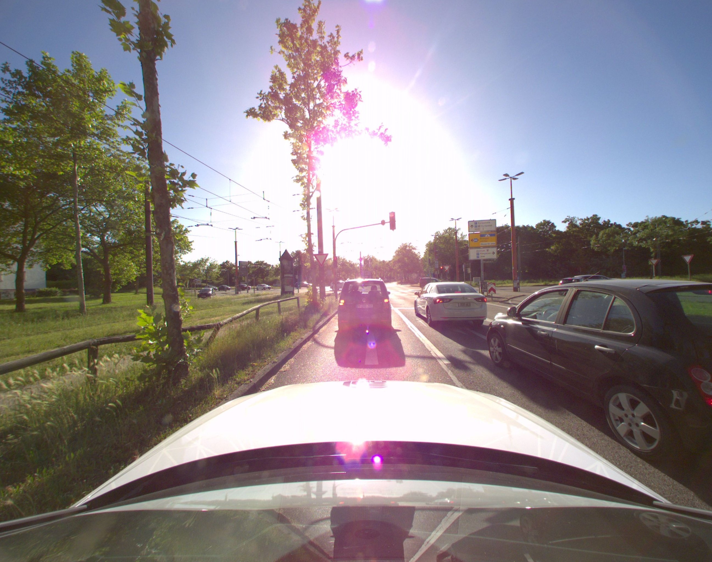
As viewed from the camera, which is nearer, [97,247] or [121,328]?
[121,328]

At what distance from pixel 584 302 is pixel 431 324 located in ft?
19.0

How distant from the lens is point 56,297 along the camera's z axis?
37085 mm

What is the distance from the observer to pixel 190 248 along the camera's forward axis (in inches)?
1181

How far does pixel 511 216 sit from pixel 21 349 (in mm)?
34502

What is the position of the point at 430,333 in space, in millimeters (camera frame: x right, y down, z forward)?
(1969, 1520, 7555)

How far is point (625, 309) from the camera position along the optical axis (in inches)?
102

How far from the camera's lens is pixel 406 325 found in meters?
9.02

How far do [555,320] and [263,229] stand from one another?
77.7 feet

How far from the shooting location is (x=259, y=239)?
2258cm

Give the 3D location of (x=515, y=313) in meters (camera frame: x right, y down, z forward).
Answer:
(2.48, 0.54, 4.28)

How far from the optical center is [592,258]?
6007cm

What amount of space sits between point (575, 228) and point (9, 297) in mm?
94066

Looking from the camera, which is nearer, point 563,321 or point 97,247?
point 563,321

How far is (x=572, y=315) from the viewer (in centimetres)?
335

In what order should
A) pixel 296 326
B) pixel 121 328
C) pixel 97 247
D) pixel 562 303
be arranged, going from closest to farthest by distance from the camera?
pixel 562 303
pixel 296 326
pixel 121 328
pixel 97 247

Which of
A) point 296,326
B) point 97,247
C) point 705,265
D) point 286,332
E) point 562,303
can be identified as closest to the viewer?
point 562,303

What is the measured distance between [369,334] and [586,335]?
541 centimetres

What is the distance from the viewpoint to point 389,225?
55.6ft

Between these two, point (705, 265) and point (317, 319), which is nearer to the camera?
point (317, 319)

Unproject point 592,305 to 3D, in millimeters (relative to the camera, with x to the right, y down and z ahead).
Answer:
(2764, 307, 3179)

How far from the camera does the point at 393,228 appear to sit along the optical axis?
17.0 meters

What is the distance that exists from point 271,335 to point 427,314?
17.2 ft
